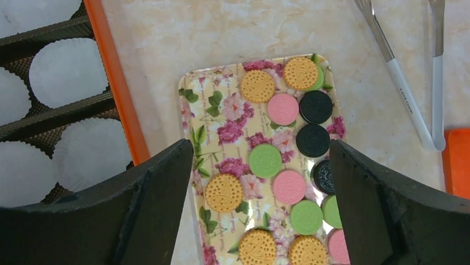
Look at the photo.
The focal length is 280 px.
left/right distance from the fingertips to the green cookie at column 330, row 209
Answer:
right: 0.094 m
Suppose you drive the end effector forward by 0.1 m. Would you still come up short of the green cookie at column 330, row 209?
Answer:
no
Is the floral tray at column 227, row 124 found on the right side of the jaws from the camera's view?
Answer:
no
